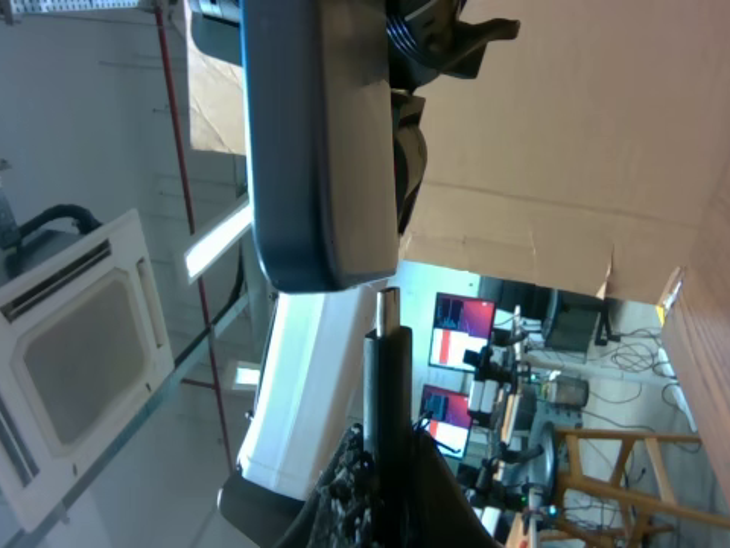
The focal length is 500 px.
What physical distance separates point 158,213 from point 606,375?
3199mm

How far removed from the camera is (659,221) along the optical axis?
2.347 feet

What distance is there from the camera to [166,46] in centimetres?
294.6

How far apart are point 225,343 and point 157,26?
232.4cm

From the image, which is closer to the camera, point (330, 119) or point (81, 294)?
point (330, 119)

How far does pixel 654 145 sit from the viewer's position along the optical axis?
67.5cm

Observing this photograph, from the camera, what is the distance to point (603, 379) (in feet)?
11.219

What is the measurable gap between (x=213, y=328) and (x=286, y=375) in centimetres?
373.7

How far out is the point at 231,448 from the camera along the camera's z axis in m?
4.482

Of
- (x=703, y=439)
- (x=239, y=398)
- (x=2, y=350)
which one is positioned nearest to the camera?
(x=703, y=439)

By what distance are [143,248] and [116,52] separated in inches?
46.16

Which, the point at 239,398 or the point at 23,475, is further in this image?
the point at 239,398

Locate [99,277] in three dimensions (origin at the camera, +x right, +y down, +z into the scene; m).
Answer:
(-1.220, 0.018, 2.367)

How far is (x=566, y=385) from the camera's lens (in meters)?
3.232

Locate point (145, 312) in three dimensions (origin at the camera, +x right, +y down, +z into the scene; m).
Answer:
(-1.158, 0.206, 2.704)

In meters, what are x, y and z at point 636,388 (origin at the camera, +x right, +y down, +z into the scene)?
(1.764, 0.746, 3.069)

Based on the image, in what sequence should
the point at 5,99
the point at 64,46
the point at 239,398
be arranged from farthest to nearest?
the point at 239,398 → the point at 64,46 → the point at 5,99

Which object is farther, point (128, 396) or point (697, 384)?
point (128, 396)

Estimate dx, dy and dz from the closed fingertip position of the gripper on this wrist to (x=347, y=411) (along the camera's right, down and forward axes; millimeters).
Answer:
(-17, 50, 212)

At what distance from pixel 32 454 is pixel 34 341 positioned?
48.3 centimetres

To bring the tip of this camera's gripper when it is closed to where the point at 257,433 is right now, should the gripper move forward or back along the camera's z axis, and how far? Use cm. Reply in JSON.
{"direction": "forward", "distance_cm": 22.5}

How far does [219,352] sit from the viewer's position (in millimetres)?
4054

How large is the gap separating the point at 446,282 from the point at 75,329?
2.294 m

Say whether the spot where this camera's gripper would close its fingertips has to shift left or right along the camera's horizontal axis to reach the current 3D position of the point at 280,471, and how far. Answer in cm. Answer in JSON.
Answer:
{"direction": "left", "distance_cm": 6.0}

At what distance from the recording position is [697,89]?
632 mm

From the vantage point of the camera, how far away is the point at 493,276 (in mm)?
825

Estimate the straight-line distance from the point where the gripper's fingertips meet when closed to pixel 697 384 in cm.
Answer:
71.6
